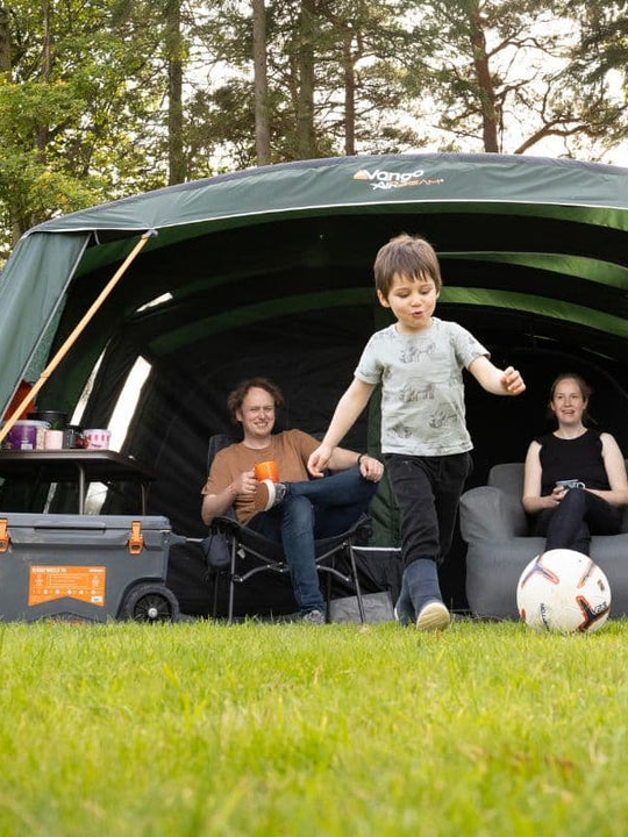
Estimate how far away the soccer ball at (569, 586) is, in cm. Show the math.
Edge pixels: (516, 591), (611, 591)
Actual size ~ 28.9 cm
Apparent size = 611 - 516 = 95 px
Focal length ~ 1160 px
Depth = focal length * actual size / apparent size = 1160 * 28.9 / 95 = 352.9 cm
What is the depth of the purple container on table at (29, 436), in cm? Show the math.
Edge pixels: (3, 446), (48, 423)
Actual size ~ 22.4 cm
Apparent size = sqrt((48 - 3)**2 + (446 - 423)**2) = 51 px
Depth = focal length * actual size / apparent size = 1160 * 22.4 / 51 = 509.5 cm
